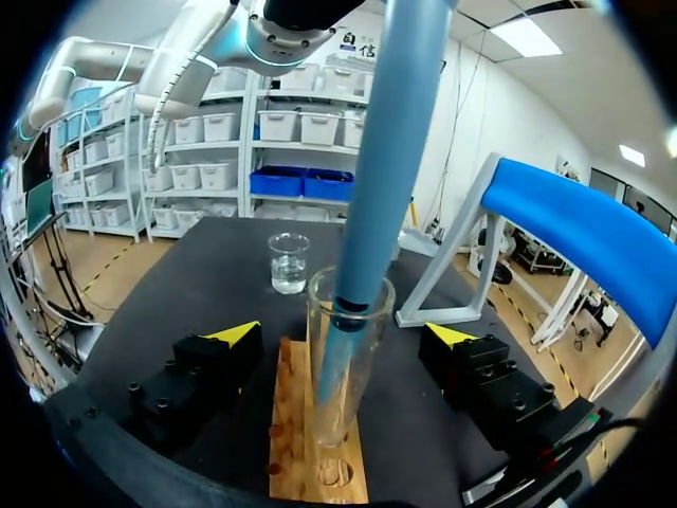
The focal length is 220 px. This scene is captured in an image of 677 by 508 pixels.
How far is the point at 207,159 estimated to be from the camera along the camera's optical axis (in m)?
1.893

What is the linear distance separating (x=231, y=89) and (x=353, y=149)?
116.6 cm

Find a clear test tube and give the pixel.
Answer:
(345, 370)

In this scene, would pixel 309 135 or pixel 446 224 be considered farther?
pixel 446 224

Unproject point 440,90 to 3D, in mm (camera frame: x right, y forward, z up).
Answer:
(1063, 1826, 1710)

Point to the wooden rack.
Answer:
[306, 451]

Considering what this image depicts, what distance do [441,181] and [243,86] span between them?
2282mm

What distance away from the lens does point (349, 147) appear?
157.4 centimetres

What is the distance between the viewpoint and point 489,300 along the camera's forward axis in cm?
171.0

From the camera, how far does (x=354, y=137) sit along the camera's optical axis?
1.515 metres

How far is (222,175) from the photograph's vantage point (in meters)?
1.567

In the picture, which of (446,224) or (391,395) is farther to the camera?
(446,224)

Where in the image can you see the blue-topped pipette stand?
(572, 227)

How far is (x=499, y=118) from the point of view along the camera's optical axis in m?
1.985

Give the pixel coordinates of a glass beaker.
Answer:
(289, 261)

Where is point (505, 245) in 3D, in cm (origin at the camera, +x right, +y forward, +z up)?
(196.9, 220.0, 2.6)

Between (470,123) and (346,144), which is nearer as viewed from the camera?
(346,144)

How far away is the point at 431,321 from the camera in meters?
0.317

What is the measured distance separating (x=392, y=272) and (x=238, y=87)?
6.452 ft

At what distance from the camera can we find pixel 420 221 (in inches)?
99.43

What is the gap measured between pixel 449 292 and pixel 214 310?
16.67 inches
